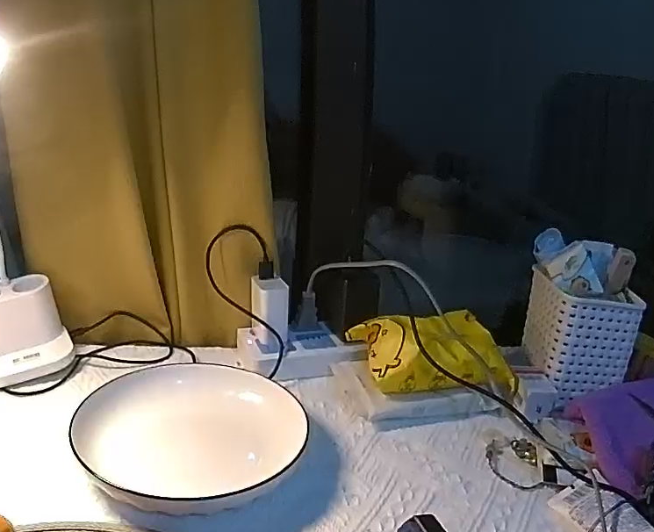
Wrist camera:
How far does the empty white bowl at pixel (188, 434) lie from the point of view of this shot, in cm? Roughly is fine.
40 centimetres
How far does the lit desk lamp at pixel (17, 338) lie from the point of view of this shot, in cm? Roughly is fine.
47 centimetres
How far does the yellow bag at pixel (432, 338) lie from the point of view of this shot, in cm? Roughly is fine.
47 centimetres
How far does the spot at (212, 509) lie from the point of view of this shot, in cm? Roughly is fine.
31 centimetres
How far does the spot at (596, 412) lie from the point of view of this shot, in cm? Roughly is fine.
42 centimetres
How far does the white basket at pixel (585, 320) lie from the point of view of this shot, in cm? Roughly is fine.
46 centimetres
